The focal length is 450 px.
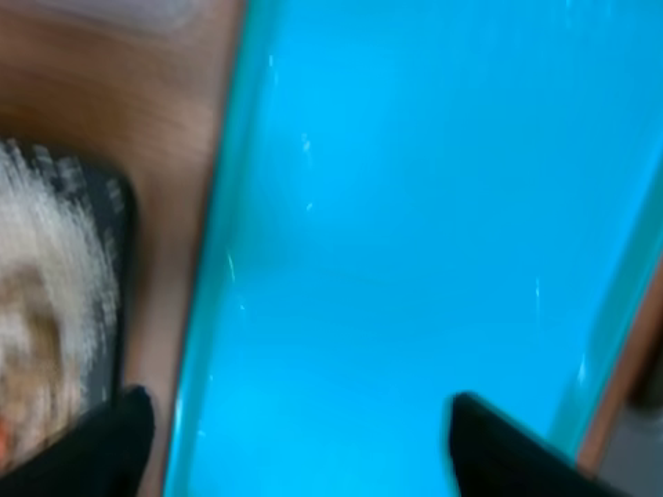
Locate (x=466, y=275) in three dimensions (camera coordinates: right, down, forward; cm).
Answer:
(8.6, 1.7, 29.6)

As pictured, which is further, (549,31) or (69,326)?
(549,31)

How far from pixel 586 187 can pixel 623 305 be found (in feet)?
0.320

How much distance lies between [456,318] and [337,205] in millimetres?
116

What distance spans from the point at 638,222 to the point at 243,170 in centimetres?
27.5

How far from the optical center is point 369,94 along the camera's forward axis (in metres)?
0.245

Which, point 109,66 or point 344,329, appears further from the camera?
point 344,329

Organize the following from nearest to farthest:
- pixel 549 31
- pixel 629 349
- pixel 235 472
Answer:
pixel 549 31 → pixel 235 472 → pixel 629 349

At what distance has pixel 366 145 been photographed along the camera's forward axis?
0.827 ft

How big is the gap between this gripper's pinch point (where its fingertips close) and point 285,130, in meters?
0.172

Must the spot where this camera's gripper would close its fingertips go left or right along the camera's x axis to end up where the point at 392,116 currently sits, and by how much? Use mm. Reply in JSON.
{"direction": "right", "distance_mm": 41}

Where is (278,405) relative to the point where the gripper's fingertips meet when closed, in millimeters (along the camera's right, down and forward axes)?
(-27, 66, 188)

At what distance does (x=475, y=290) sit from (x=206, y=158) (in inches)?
7.49

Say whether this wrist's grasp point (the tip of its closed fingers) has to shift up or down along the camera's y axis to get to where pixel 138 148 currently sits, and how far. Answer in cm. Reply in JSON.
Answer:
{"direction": "up", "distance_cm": 8.4}

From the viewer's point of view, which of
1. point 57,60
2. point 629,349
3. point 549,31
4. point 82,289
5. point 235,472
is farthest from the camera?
point 629,349

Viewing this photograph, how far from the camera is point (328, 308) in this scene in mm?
273

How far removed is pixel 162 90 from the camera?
0.216m

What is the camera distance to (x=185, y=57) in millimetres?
215

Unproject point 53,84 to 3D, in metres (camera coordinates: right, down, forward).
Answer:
(-0.131, -0.077, 0.201)

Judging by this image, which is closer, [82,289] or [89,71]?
[89,71]

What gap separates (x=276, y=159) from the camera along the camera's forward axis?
240 mm

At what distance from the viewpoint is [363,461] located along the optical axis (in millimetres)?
316

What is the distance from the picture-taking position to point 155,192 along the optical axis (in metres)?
0.228

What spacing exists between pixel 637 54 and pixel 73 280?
355mm

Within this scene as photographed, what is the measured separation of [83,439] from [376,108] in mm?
220

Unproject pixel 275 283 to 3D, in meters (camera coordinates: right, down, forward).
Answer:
(-0.033, 0.020, 0.259)

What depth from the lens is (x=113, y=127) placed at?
0.214 m
